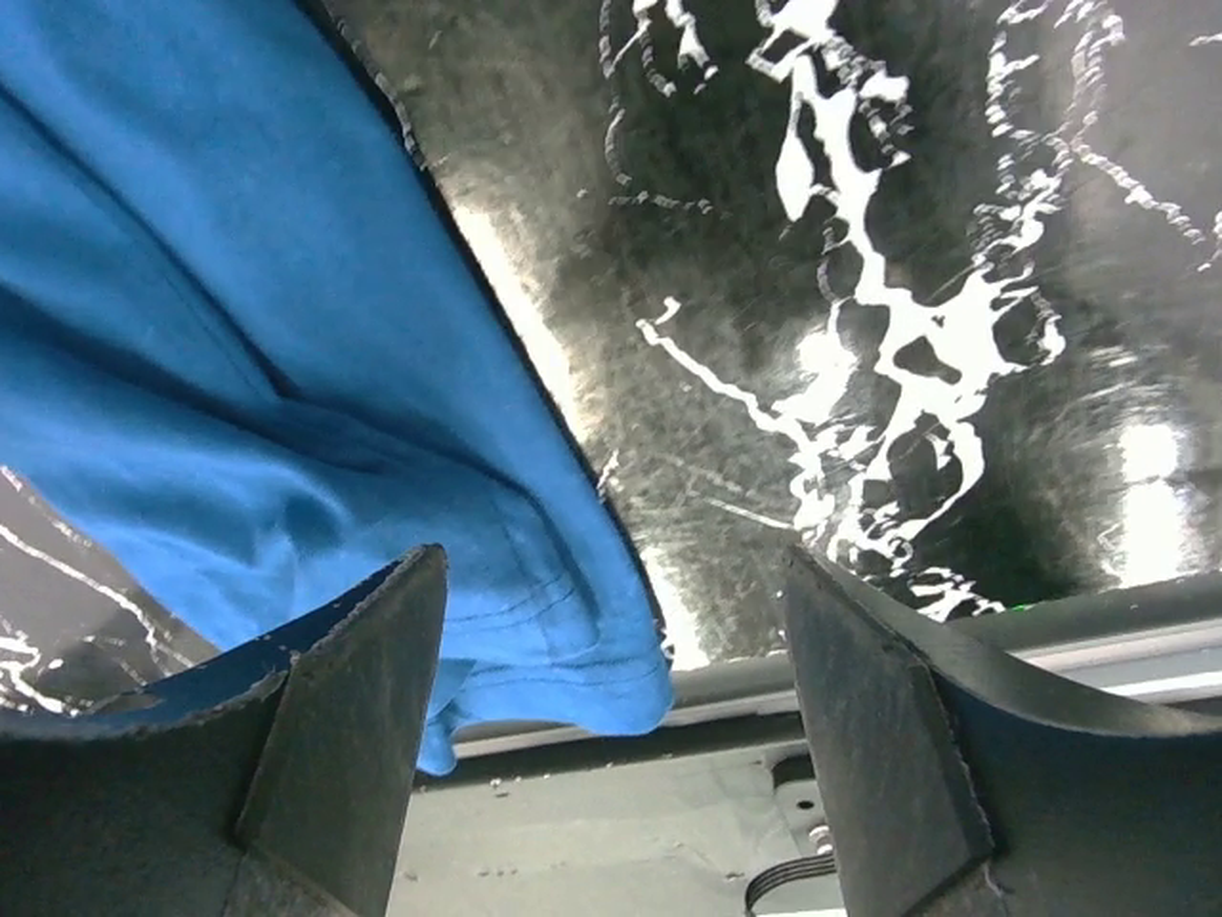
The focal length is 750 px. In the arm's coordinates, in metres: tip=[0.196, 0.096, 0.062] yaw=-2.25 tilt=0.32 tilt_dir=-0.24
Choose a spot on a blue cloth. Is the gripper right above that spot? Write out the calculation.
Blue cloth: at (270, 390)
Where the gripper would land: (640, 426)
Error right in the picture ≈ -0.088 m
Error up in the picture ≈ 0.015 m
Picture right, in the arm's axes = (cos(yaw), sin(yaw)) = (cos(-2.25), sin(-2.25)) = (-0.628, -0.778)
Picture up, in the arm's axes = (-sin(yaw), cos(yaw)) = (0.778, -0.628)
Move = error right × picture right + error up × picture up = -0.088 × (-0.628, -0.778) + 0.015 × (0.778, -0.628) = (0.067, 0.059) m
Target = tip + move = (0.196, 0.096) + (0.067, 0.059) = (0.263, 0.155) m
Distance to move = √(0.067² + 0.059²) = 0.089 m
Lined up (within 0.02 m)? 0.089 ≥ 0.02, so no
